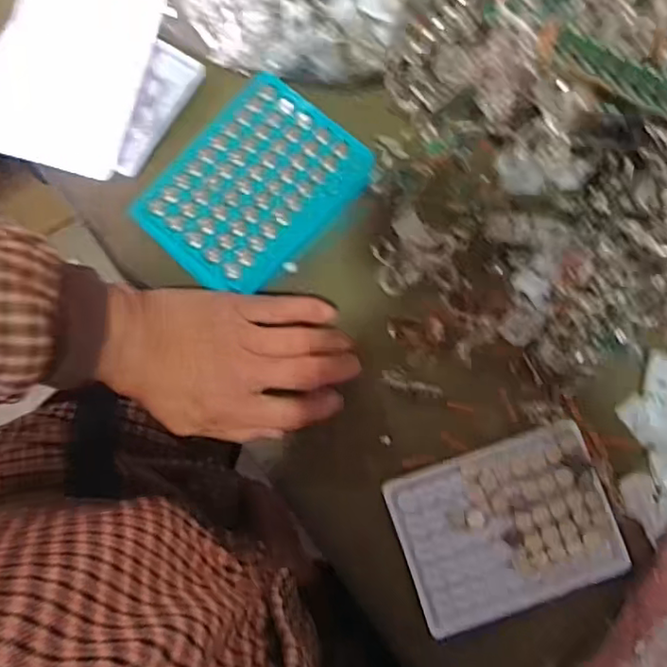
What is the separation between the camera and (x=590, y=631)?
37.9cm

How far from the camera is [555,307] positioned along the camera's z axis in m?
0.382

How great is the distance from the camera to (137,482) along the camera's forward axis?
47.4 cm

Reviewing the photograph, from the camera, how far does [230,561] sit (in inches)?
13.87

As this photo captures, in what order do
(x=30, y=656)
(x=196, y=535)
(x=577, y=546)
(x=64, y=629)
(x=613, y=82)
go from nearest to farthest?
(x=30, y=656) < (x=64, y=629) < (x=613, y=82) < (x=196, y=535) < (x=577, y=546)

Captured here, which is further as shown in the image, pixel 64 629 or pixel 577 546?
pixel 577 546

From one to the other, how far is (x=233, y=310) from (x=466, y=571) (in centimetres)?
21.4

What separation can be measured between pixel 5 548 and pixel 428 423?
0.819 ft

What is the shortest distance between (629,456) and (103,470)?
0.368 meters

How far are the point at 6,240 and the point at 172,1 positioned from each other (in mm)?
217

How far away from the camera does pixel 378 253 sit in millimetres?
416

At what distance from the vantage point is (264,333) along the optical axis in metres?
0.369

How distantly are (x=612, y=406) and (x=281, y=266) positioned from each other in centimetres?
23.2

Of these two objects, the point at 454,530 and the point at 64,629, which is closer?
the point at 64,629

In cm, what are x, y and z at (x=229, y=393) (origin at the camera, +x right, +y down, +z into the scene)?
(-6.1, 3.5, 36.6)

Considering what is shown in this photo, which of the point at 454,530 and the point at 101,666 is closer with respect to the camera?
the point at 101,666

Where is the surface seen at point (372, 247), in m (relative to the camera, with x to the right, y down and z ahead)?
(0.026, -0.057, 0.416)

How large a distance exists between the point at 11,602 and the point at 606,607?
0.331 m

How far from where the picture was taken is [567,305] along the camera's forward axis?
0.376 meters

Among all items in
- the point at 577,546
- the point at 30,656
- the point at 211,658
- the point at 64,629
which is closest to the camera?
the point at 30,656

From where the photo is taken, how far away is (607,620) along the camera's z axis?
0.378 metres

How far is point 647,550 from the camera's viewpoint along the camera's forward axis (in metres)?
0.380

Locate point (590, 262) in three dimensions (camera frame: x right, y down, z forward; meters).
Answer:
(0.149, -0.042, 0.363)
